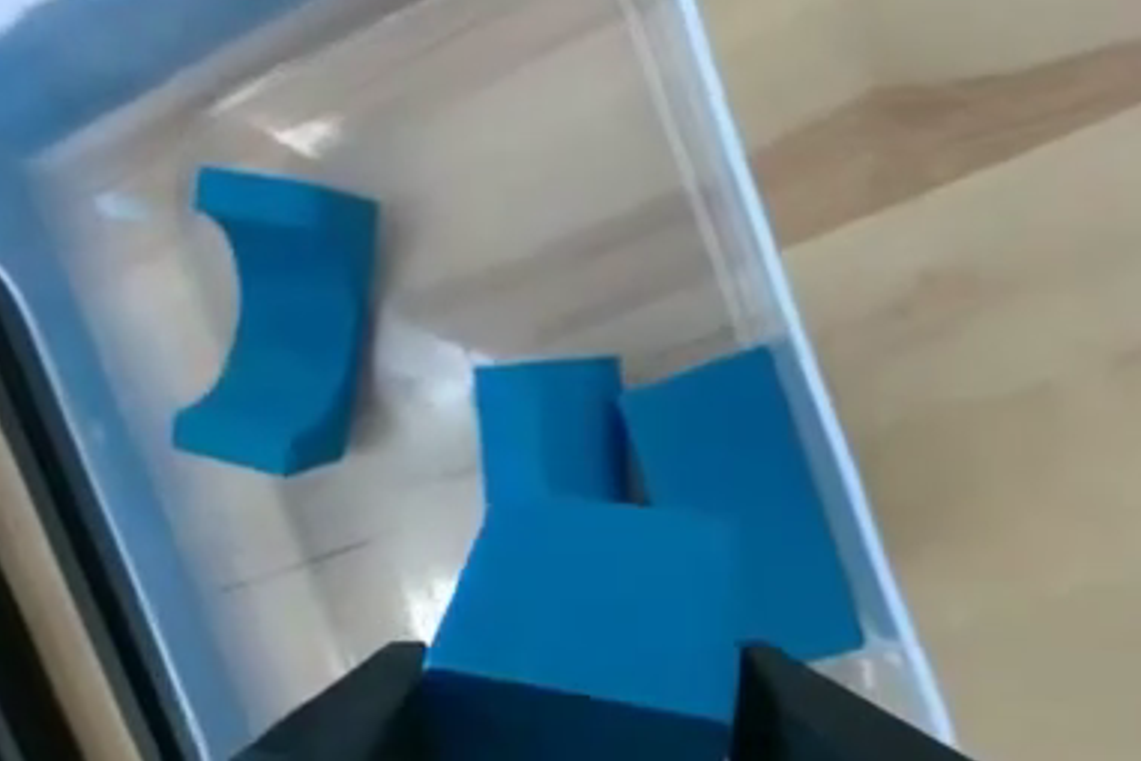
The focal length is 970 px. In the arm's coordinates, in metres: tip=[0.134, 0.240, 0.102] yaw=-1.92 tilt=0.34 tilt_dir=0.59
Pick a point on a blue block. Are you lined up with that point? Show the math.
Blue block: at (585, 654)
Going straight down, the gripper lands at: (590, 693)
Gap right in the image ~ 0.002 m
Gap up in the image ~ 0.008 m
Image right, in the arm's axes = (cos(yaw), sin(yaw)) = (cos(-1.92), sin(-1.92)) = (-0.342, -0.940)
Image up, in the arm's axes = (-sin(yaw), cos(yaw)) = (0.940, -0.342)
Move = gap right * image right + gap up * image up = 0.002 * (-0.342, -0.940) + 0.008 * (0.940, -0.342) = (0.007, -0.005) m
New position = tip + move = (0.134, 0.240) + (0.007, -0.005) = (0.141, 0.235) m
Distance to move = sqrt(0.007**2 + (-0.005)**2) = 0.009 m
Lined up (within 0.02 m)? 0.009 < 0.02, so yes
